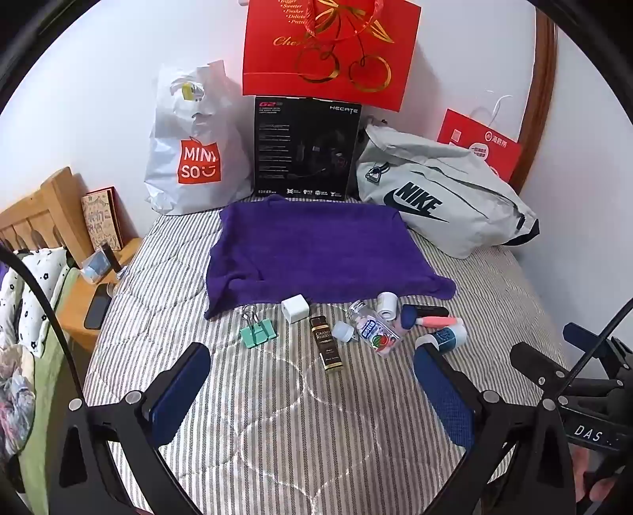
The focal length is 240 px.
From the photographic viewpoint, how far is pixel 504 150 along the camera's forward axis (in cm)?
42.1

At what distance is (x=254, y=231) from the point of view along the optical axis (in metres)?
0.43

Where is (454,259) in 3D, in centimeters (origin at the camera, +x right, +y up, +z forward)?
(29.9, 3.3, 45.3)

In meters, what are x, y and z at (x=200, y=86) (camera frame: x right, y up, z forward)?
(-0.171, 0.287, 0.257)

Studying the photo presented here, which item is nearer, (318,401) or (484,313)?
(318,401)

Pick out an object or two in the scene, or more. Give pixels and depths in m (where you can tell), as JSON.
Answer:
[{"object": "grey Nike bag", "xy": [439, 198], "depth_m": 0.410}, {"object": "white cube charger", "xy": [295, 311], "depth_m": 0.309}, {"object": "red cherry bag", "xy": [330, 52]}, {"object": "green binder clip", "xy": [257, 333], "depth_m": 0.294}, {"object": "brown sachet", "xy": [327, 345], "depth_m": 0.294}, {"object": "purple towel", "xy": [317, 254], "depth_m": 0.411}]

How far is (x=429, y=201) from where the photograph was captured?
0.42m

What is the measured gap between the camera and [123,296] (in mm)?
314

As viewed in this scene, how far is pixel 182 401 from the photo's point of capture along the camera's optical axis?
2.97 inches

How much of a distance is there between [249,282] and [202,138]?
0.839 ft

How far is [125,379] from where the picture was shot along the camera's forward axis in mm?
227

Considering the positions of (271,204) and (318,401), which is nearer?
(318,401)

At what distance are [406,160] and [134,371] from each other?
23.81 inches

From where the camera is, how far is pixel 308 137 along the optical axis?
0.43 meters

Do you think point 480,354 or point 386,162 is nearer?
point 480,354

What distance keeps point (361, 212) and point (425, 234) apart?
14.2 cm

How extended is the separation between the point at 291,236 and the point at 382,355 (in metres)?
0.26

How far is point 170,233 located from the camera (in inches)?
16.74
